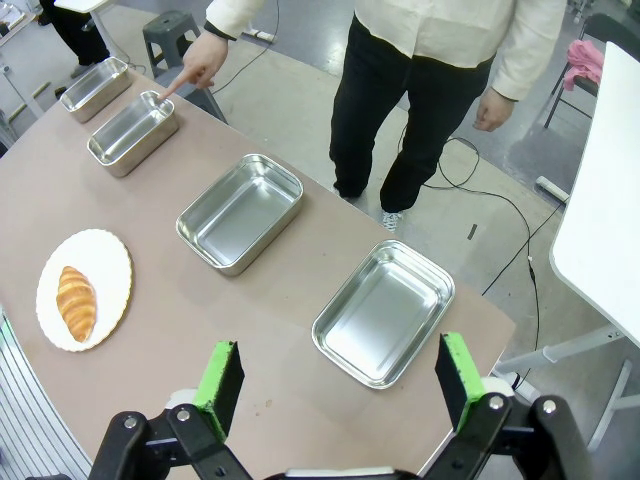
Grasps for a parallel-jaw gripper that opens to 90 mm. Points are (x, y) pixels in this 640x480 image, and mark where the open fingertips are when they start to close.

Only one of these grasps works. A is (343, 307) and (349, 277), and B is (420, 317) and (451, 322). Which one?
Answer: B

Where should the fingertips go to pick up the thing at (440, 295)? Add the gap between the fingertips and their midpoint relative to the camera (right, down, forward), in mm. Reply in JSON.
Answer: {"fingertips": [[327, 290], [365, 293]], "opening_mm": 52, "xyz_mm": [36, 62, 497]}

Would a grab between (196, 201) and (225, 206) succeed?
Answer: Yes

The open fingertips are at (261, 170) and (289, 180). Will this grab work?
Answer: No

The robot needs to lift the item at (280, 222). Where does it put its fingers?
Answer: [[263, 226], [288, 242]]

